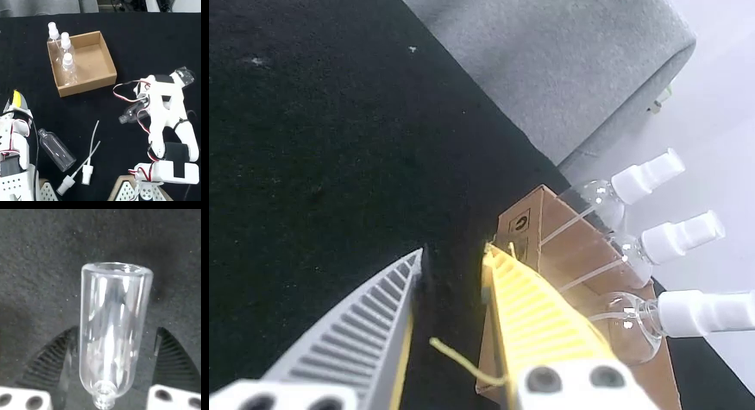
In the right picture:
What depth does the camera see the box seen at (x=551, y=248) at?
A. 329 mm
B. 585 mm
A.
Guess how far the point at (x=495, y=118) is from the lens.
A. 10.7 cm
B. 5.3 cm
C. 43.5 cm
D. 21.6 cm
C.
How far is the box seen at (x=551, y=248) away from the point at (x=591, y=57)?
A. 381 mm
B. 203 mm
A.
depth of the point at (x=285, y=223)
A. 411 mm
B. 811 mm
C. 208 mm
C.
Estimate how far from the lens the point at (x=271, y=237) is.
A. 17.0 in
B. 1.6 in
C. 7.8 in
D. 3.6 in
C.
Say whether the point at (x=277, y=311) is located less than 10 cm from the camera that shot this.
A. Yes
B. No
B.
